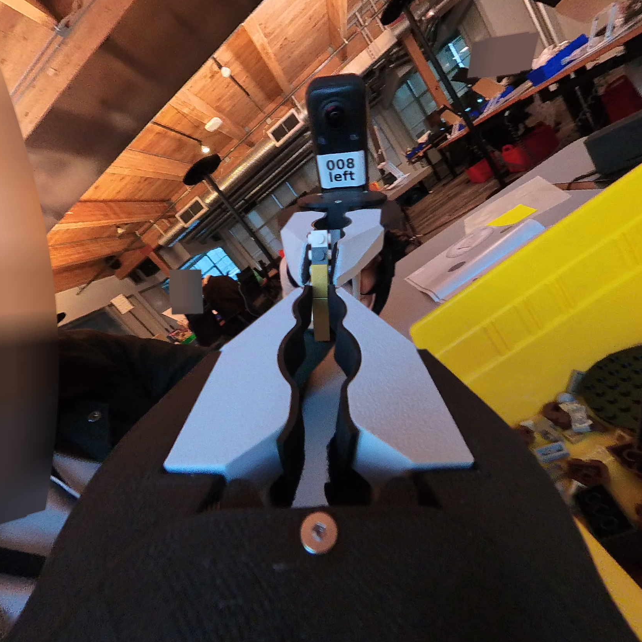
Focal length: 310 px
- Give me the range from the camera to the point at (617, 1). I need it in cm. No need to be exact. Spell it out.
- one hundred fifty-seven centimetres
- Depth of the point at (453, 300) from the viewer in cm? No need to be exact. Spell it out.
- twenty centimetres
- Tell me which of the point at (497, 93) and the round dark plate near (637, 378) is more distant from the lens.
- the point at (497, 93)
